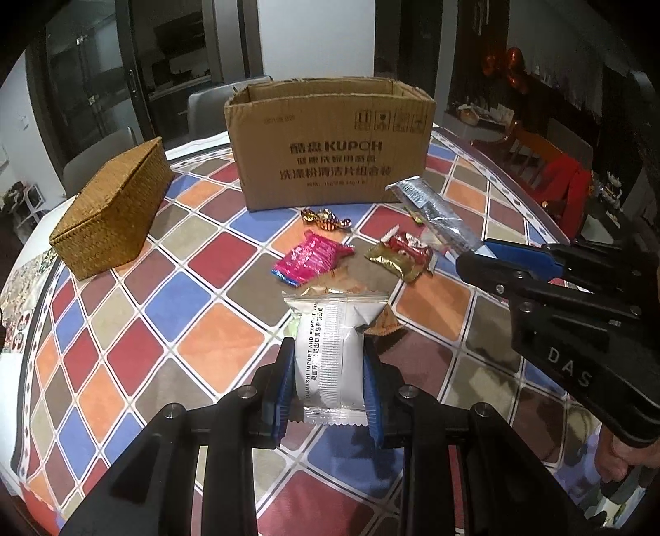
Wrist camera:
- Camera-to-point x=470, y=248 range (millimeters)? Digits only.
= 132
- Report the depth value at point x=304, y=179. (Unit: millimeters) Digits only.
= 289
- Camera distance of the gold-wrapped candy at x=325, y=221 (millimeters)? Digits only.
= 286
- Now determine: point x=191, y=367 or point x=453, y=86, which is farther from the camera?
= point x=453, y=86
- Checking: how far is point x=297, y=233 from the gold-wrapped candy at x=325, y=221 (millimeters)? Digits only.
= 36
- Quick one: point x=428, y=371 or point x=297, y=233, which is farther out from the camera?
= point x=297, y=233
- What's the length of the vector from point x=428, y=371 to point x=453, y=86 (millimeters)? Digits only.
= 2689
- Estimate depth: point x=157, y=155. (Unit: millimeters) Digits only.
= 344
